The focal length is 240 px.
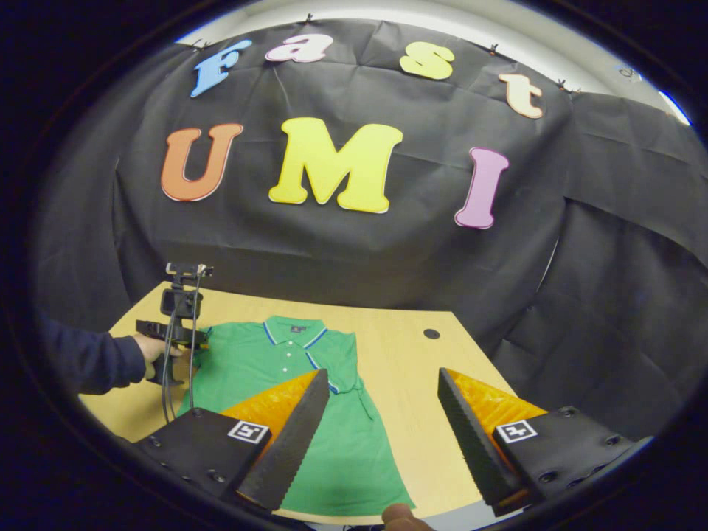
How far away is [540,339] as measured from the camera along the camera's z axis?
70.4 cm

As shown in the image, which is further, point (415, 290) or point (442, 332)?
point (415, 290)

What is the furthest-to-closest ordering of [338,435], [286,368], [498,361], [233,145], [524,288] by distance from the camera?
[498,361] > [524,288] > [233,145] > [286,368] > [338,435]

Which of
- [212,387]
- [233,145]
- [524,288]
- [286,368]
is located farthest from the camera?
[524,288]

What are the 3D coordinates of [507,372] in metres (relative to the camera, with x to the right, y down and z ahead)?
(0.695, 0.569, 0.821)

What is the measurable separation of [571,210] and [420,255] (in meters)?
0.681

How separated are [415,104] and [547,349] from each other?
1148 millimetres

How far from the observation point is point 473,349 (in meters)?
0.602

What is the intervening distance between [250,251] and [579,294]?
1.174 metres

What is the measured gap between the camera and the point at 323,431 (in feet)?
1.053

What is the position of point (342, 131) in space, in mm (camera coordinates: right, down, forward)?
(-47, -449, 597)

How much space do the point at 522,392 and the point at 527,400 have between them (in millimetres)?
53

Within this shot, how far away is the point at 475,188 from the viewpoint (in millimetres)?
651

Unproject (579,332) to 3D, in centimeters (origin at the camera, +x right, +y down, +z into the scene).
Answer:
(82.2, 27.8, 53.6)

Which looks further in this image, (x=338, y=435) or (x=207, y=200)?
(x=207, y=200)

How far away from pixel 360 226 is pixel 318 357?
1.407 ft

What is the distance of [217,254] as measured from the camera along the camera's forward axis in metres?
0.690

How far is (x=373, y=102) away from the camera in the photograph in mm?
568

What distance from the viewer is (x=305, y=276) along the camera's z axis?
0.745 m

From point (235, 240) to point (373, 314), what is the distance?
1.728 ft

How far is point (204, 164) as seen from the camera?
58.5 cm

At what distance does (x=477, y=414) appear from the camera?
7.8 centimetres

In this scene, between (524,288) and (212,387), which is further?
(524,288)
